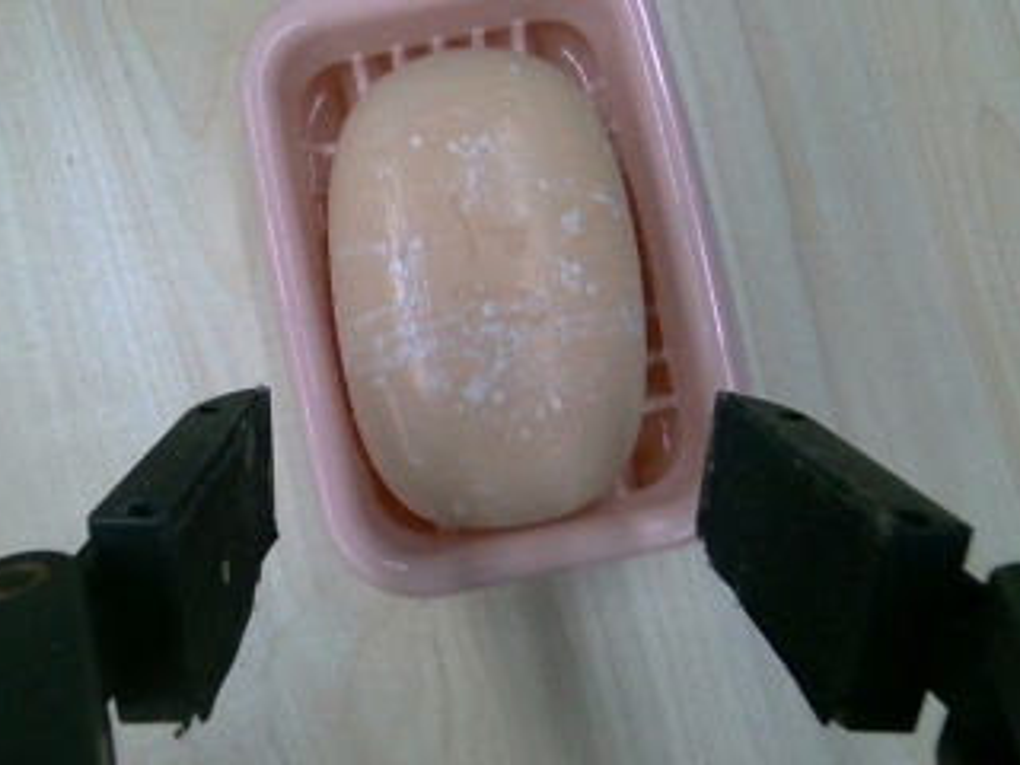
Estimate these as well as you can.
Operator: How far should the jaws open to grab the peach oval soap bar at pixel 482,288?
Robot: 5.7 cm
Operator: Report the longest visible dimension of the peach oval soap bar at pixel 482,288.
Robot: 9.0 cm
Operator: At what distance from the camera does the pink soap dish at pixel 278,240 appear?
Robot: 13.5 cm
